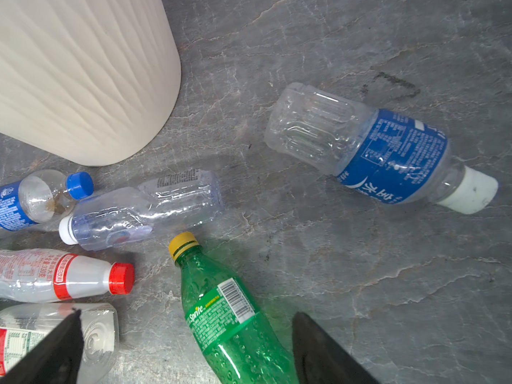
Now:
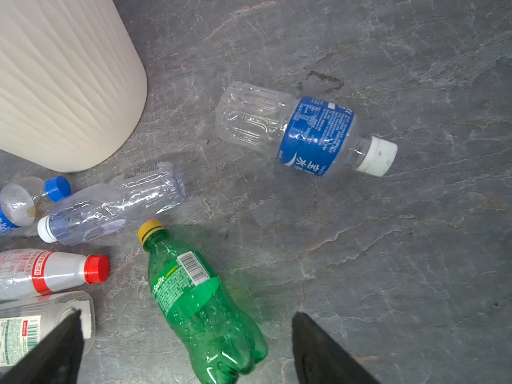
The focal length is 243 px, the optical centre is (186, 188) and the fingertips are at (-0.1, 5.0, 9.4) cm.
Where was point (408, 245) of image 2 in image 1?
[487, 293]
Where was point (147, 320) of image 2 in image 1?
[174, 338]
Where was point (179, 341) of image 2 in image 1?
[208, 366]
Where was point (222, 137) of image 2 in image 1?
[270, 145]
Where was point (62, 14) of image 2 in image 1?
out of view
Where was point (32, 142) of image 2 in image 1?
[56, 137]
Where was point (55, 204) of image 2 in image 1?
[77, 202]
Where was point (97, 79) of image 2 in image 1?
[133, 69]
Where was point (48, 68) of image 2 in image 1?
[81, 58]
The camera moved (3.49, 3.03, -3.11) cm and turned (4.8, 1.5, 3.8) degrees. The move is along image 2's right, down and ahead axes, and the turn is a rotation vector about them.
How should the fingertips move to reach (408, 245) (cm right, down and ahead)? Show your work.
Match in image 1: (487, 293)
Lens distortion: small
Corrected for the turn = (487, 293) rotated by (-4.8, -1.5, -3.8) degrees = (489, 294)
Parallax in x = 489 - 408 = 81 px
Pixels from centre = 489 - 186 = 303 px
Depth = (focal length × move right - pixels from centre × move ahead) / parallax = (243 × 3.49 - 303 × (-3.11)) / 81 = (848.07 - (-942.33)) / 81 = 1790.4 / 81 = 22.1 cm
Right of the camera ≈ 20.2 cm
Down from the camera ≈ 4.8 cm
Offset = (right, down, depth) - fingertips = (20.2, 4.8, 22.1) - (-0.1, 5.0, 9.4) = (20.3, -0.2, 12.7) cm
Between the fingers? no
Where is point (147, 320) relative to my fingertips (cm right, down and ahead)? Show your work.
Match in image 1: (174, 338)
Lens distortion: small
Corrected for the turn = (174, 338) rotated by (-4.8, -1.5, -3.8) degrees = (178, 369)
Parallax in y = 369 - 320 = 49 px
Pixels from centre = 369 - 188 = 181 px
Depth = (focal length × move down - pixels from centre × move ahead) / parallax = (243 × 3.03 - 181 × (-3.11)) / 49 = (736.29 - (-562.91)) / 49 = 1299.2 / 49 = 26.5 cm
Right of the camera ≈ -4.3 cm
Down from the camera ≈ 13.4 cm
Offset = (right, down, depth) - fingertips = (-4.3, 13.4, 26.5) - (-0.1, 5.0, 9.4) = (-4.2, 8.4, 17.1) cm
Between the fingers? no
